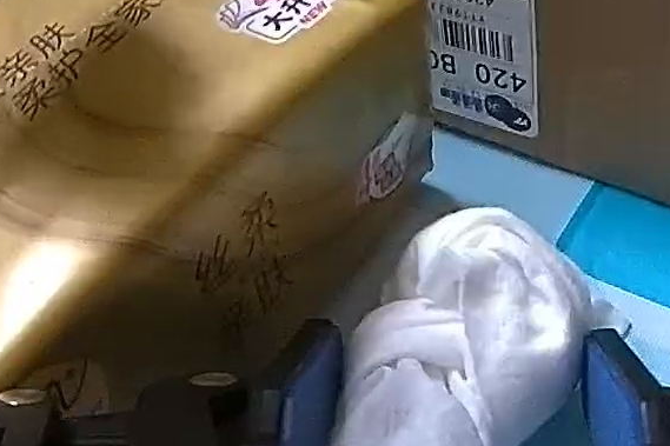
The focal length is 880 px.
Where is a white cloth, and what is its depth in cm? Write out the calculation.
Position in the image: (470, 346)
Endpoints: (346, 355), (533, 430)
Size in the image = sqrt((533 - 346)^2 + (430 - 355)^2) = 201 px
True size ≈ 3.1 cm
Depth = focal length * true size / size in the image = 880 * 3.1 / 201 = 13.6 cm
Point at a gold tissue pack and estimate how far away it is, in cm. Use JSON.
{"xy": [143, 160], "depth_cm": 13.9}
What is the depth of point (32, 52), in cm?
16.1
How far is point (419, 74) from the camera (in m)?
0.190
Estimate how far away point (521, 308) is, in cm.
13.7
